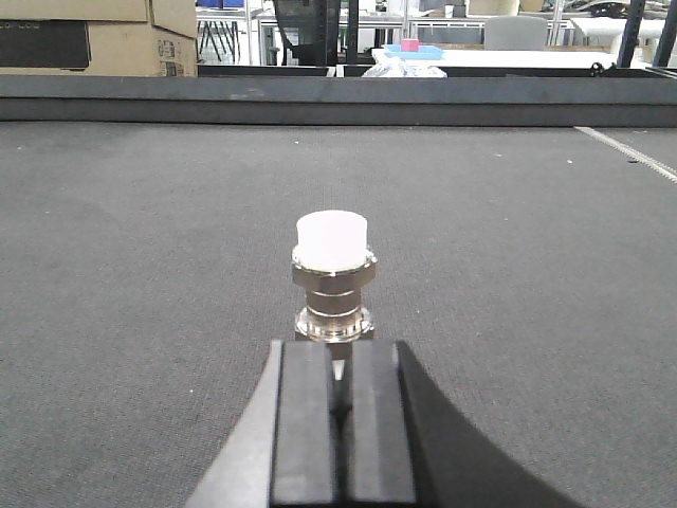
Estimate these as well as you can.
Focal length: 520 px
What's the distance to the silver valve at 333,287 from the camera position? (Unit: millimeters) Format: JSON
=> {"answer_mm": 231}
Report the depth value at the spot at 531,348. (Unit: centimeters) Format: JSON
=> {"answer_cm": 33.9}
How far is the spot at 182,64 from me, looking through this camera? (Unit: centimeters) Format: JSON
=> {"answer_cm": 99.3}
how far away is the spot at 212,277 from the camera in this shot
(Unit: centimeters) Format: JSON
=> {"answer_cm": 42.5}
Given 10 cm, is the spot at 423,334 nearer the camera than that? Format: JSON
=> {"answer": false}
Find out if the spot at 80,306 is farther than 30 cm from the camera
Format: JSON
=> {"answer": true}
